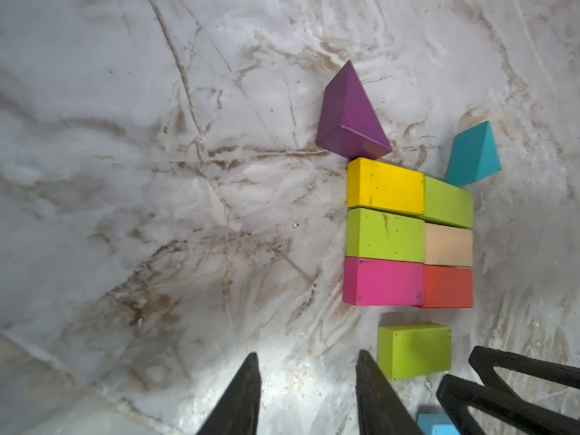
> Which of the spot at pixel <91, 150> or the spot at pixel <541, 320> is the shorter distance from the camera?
the spot at pixel <91, 150>
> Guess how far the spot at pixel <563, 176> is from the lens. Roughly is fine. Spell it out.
three hundred three millimetres
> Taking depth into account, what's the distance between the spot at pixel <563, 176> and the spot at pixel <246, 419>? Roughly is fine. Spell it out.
four hundred fifty-eight millimetres
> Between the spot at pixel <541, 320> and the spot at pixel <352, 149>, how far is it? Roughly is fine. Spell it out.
three hundred millimetres
